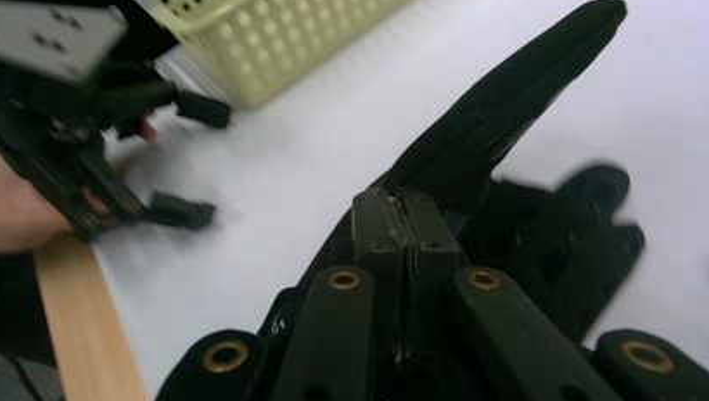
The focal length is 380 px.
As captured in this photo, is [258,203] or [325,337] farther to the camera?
[258,203]

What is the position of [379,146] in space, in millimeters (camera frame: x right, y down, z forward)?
(18, -38, 263)

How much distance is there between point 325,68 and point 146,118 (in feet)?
0.48

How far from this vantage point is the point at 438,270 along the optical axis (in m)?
0.08

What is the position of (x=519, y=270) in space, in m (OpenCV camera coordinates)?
(0.080, 0.034, 0.181)

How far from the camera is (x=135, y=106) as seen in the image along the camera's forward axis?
0.852 ft

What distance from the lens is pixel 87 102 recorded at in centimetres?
22.9

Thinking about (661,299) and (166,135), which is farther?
(166,135)

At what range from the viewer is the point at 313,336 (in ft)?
0.19

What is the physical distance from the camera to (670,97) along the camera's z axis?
22.7cm

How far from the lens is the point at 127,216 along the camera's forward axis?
0.22 metres

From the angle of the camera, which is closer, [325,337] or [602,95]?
[325,337]

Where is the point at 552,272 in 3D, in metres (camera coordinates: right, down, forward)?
(0.095, 0.034, 0.179)

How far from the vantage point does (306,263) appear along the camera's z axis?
0.748 feet

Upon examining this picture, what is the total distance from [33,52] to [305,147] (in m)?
0.16

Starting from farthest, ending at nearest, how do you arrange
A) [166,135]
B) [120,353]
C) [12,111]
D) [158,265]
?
[166,135], [158,265], [120,353], [12,111]

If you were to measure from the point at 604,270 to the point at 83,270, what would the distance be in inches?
12.76

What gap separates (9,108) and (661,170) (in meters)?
0.35

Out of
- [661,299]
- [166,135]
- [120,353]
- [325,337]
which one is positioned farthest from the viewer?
[166,135]

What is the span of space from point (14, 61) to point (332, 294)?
0.23 meters

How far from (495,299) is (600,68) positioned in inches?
10.11

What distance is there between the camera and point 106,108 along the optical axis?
24.2cm

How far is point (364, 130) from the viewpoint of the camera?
27.4cm
